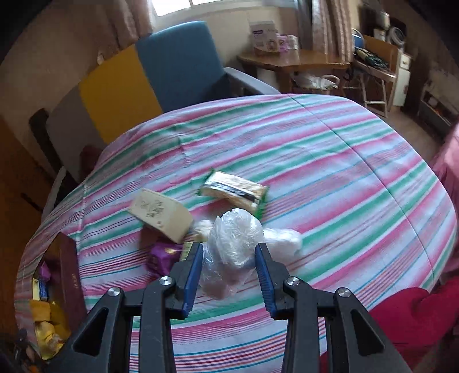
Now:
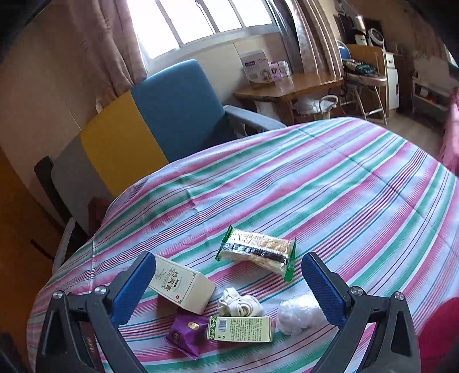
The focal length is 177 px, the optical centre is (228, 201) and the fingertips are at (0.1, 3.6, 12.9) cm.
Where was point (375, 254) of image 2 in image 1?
[339, 215]
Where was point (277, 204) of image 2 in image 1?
[258, 156]
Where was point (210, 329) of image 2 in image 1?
[184, 253]
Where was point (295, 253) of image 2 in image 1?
[266, 198]
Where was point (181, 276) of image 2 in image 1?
[164, 205]
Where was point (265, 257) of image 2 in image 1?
[239, 195]
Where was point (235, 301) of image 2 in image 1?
[209, 229]
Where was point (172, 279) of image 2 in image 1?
[156, 208]
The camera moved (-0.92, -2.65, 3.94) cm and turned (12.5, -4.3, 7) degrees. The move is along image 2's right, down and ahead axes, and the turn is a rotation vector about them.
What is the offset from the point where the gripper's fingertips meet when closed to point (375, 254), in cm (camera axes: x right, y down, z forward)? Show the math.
Match in image 1: (339, 215)
Lens distortion: too large to triangulate
Depth ~ 16.6 cm
Right of the camera ~ 19.8 cm
Down from the camera ~ 7.2 cm
Offset = (right, down, depth) - fingertips = (19.8, 7.2, 16.6) - (0.1, 3.6, 12.9) = (19.7, 3.6, 3.7) cm
Is that point where the fingertips would close? no
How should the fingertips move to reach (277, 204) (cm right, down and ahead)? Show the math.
Match in image 1: (258, 156)
Lens distortion: too large to triangulate
Depth ~ 29.5 cm
Right of the camera ~ 8.5 cm
Down from the camera ~ 0.6 cm
Offset = (right, down, depth) - fingertips = (8.5, 0.6, 29.5) - (0.1, 3.6, 12.9) = (8.4, -3.0, 16.6) cm
Is that point where the fingertips would close? no
